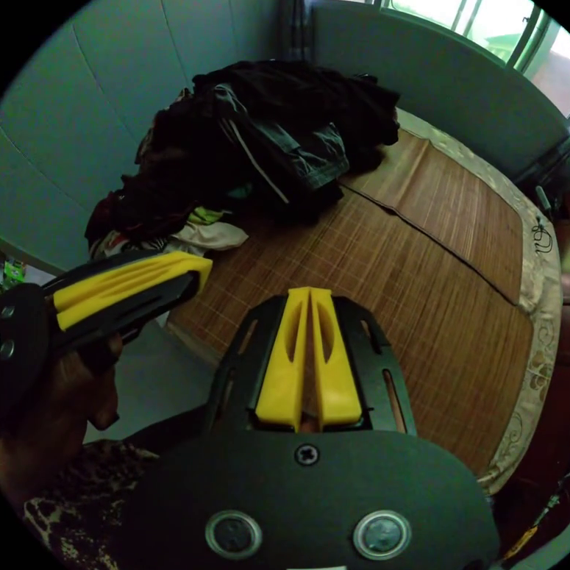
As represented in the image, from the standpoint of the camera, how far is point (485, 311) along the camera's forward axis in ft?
2.24

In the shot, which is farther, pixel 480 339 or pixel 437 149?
pixel 437 149

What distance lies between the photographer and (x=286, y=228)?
2.907 feet

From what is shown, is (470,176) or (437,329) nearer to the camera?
(437,329)

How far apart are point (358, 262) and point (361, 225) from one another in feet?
0.60

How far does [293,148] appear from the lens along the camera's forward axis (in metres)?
0.71

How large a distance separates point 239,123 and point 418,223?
0.92m

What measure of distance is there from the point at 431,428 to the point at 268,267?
38.52 inches

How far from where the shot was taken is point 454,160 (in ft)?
3.16

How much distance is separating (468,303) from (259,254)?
988 millimetres

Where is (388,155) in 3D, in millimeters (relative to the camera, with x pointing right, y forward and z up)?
(581, 976, 776)

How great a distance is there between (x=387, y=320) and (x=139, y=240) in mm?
1018

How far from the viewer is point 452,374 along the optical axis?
630 mm

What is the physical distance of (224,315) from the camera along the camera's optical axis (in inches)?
31.51

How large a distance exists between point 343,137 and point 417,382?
1.11m

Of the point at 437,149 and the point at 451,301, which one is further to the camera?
the point at 437,149

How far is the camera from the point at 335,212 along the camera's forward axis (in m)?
0.89

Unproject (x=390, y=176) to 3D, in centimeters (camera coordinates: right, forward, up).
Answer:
(55.0, 92.6, 59.9)

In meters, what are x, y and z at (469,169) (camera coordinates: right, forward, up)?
(1.264, 0.939, 0.861)

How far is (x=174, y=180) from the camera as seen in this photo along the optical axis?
737 mm

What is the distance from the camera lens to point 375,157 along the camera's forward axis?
915 millimetres
